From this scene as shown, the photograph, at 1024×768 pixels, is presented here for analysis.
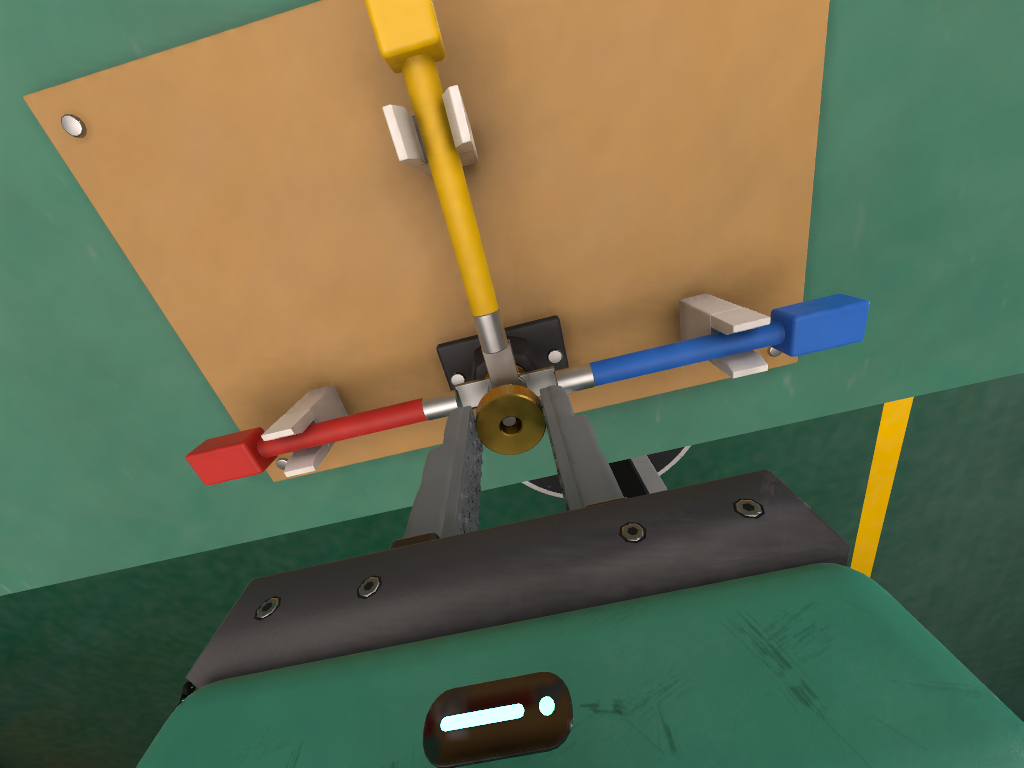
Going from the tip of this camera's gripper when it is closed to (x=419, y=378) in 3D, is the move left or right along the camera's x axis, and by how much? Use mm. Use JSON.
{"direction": "left", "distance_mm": 55}

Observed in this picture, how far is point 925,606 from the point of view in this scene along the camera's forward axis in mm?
1719

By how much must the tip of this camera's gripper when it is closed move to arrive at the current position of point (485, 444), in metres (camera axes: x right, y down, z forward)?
(-0.011, 0.012, -0.005)

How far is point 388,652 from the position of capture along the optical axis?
58mm

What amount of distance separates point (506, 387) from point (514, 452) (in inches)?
1.14

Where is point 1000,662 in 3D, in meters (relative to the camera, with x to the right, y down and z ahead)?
(2.555, 1.457, 1.937)

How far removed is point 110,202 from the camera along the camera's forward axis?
0.591ft

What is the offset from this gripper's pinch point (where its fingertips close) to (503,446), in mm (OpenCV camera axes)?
(-3, 13, -4)

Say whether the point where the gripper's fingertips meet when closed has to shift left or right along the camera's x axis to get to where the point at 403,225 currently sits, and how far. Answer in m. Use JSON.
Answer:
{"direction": "left", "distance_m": 0.055}

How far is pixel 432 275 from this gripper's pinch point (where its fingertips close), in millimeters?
91

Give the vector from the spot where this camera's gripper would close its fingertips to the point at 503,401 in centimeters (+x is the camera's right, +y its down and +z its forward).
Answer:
(-0.3, -0.7, -1.3)

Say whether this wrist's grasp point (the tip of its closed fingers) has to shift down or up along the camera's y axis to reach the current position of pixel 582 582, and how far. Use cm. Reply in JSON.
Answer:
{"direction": "down", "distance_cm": 1.8}

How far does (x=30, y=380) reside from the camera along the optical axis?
22.5 cm

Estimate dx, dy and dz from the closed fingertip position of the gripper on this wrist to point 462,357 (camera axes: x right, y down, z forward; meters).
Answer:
(-0.028, -0.029, 0.048)

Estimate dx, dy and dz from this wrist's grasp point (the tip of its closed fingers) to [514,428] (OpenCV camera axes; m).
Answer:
(0.002, 0.005, -0.002)

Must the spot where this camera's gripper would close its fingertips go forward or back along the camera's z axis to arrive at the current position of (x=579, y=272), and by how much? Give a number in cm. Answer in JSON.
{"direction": "forward", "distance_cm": 3.7}

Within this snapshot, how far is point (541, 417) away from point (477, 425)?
0.027 m

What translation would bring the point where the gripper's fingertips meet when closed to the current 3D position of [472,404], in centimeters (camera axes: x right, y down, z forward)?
(-2.0, -0.3, 2.9)

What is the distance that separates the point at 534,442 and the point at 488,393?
1.14 inches

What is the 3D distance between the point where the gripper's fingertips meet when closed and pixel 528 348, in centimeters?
5.1
